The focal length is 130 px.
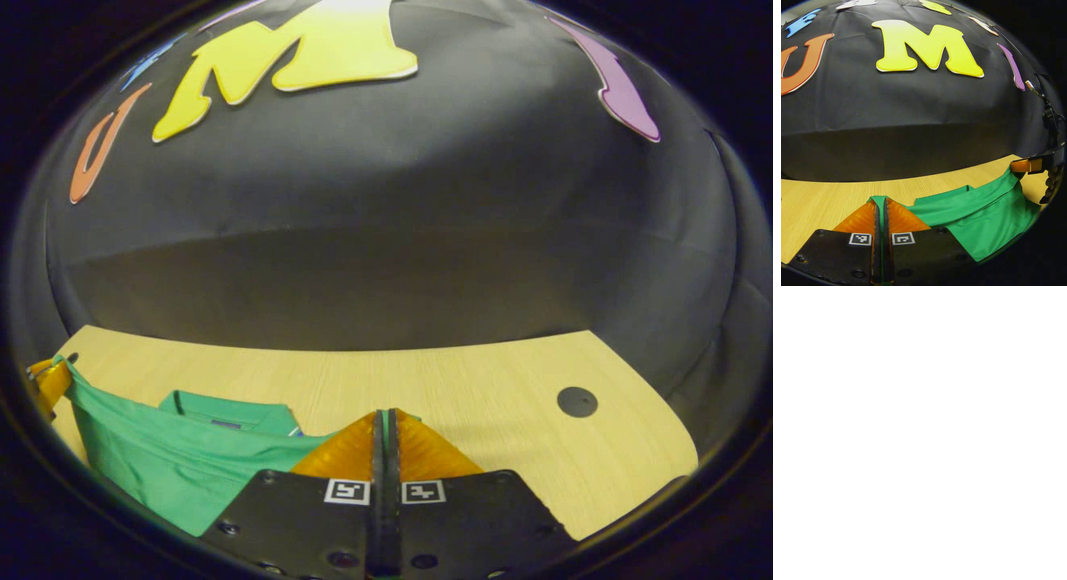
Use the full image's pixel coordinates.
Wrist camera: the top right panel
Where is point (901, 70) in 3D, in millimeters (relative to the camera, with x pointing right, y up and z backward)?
(-38, 198, -256)

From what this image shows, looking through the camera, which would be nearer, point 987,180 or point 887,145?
point 887,145

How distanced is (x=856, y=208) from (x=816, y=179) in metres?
0.190

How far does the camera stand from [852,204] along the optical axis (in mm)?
219

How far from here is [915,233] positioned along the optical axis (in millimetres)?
65

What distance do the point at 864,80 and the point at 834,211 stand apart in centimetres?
35.1

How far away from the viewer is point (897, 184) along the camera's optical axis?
0.334 meters

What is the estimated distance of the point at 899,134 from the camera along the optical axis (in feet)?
0.967

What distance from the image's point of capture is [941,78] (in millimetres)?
290

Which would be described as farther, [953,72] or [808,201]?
[953,72]

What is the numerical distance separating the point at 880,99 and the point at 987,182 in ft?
1.313

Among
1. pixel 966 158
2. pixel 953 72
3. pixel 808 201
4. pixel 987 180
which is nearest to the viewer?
pixel 808 201

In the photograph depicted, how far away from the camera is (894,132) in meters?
0.289

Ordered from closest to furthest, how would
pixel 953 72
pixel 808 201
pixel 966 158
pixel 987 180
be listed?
1. pixel 808 201
2. pixel 953 72
3. pixel 987 180
4. pixel 966 158

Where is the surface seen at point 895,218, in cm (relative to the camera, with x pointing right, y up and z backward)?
(-1.9, -7.5, -9.0)

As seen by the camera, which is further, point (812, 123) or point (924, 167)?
point (924, 167)

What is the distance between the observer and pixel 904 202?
0.260 m

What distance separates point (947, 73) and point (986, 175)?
368 millimetres

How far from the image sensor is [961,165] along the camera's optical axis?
16.54 inches

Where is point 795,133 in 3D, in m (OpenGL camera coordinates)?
(-0.330, 0.034, -0.203)

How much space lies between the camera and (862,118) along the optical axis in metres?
0.258

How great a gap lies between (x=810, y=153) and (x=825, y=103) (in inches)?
6.31

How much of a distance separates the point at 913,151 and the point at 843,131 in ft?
0.608
